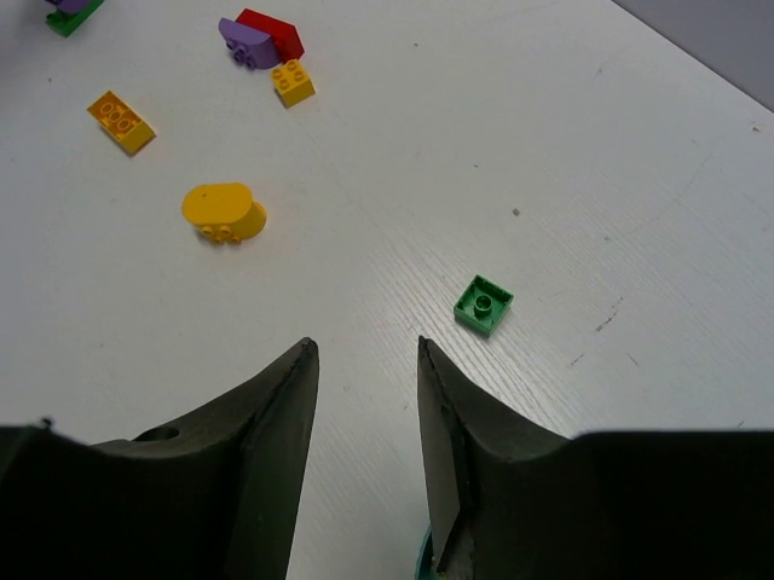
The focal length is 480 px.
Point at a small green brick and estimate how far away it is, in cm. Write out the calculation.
Pixel: (481, 307)
Opposite edges: (470, 326), (495, 284)
Apparent size = sqrt((495 - 470)^2 + (326 - 284)^2) = 49 px
Actual size: about 3.6 cm
Distance from the camera = focal length * actual size / apparent size = 480 * 3.6 / 49 = 35.3 cm
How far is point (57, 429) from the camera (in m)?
0.384
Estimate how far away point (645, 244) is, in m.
0.364
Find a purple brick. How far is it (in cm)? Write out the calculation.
Pixel: (250, 47)
Opposite edges: (225, 39), (278, 58)
Apparent size = sqrt((278 - 225)^2 + (58 - 39)^2) = 56 px
Actual size: about 5.4 cm
Distance from the camera = focal length * actual size / apparent size = 480 * 5.4 / 56 = 46.3 cm
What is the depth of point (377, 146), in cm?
43.0
